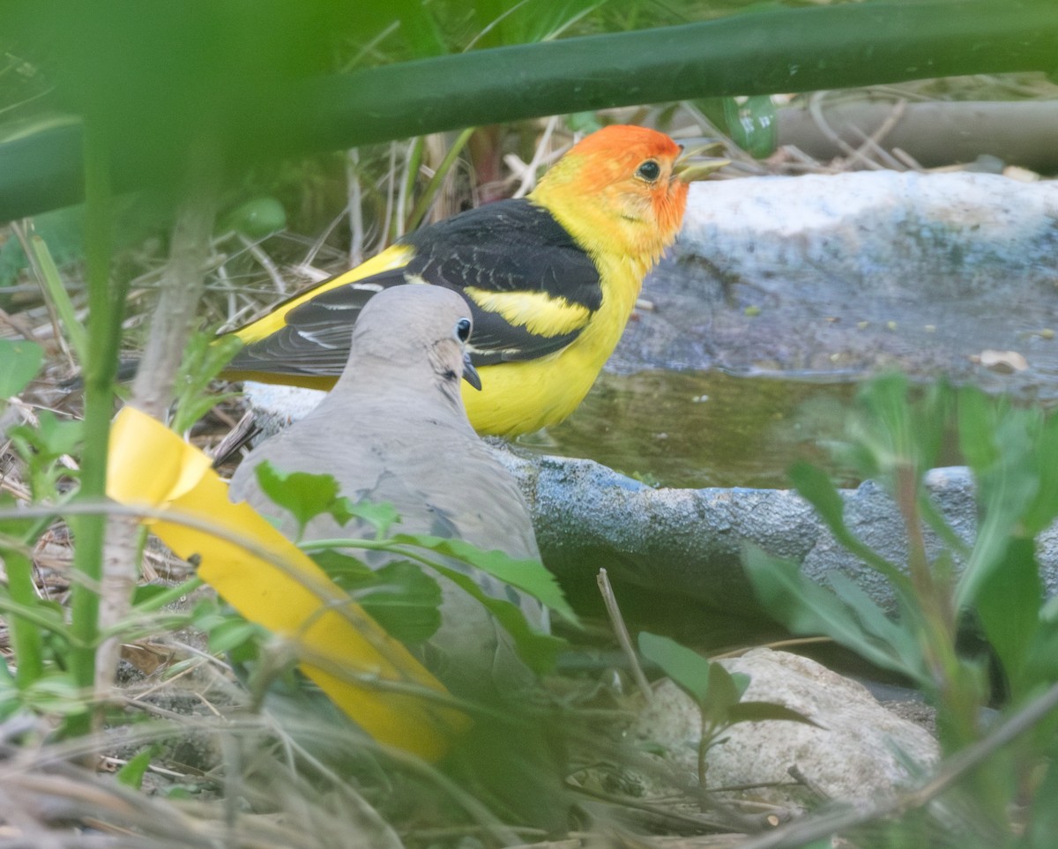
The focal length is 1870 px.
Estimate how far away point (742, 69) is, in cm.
32.4
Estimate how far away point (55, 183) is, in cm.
33.6
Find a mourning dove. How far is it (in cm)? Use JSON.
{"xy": [413, 469], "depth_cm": 49.1}
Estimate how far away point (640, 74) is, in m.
0.327
